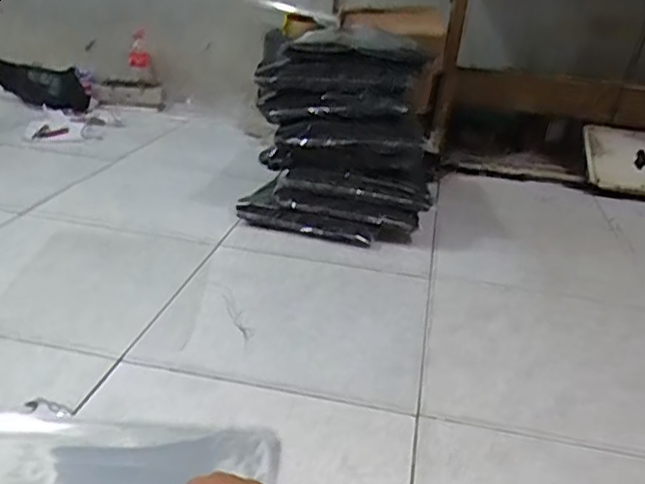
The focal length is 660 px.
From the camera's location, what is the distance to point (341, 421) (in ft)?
2.68

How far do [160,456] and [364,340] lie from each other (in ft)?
1.14

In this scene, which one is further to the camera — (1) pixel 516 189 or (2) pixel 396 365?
(1) pixel 516 189

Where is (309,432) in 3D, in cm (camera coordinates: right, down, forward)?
(-1.6, 22.9, 78.9)

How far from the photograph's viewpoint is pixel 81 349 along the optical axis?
0.92m

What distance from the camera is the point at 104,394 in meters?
0.81

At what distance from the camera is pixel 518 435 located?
80.5 cm

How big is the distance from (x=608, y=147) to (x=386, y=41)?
706 millimetres

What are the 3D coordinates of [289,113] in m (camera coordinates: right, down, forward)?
(-0.065, -0.257, 1.311)

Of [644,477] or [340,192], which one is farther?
[340,192]

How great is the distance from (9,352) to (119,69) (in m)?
2.06

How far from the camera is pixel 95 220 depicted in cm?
136.2

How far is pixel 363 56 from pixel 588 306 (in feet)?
2.05

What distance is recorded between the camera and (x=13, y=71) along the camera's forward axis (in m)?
2.29

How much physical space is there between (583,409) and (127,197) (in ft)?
3.44

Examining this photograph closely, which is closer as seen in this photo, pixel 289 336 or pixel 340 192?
pixel 289 336

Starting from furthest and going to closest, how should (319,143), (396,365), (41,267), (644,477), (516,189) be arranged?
1. (516,189)
2. (319,143)
3. (41,267)
4. (396,365)
5. (644,477)

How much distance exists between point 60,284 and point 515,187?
1300 millimetres

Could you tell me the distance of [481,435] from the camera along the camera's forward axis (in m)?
0.81

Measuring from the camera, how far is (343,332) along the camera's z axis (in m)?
0.97

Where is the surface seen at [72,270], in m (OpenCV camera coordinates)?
(-0.431, 0.049, 1.134)

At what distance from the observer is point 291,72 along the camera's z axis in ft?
4.39

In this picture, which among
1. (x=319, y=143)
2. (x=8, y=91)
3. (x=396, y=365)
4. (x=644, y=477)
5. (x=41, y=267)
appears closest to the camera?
(x=644, y=477)
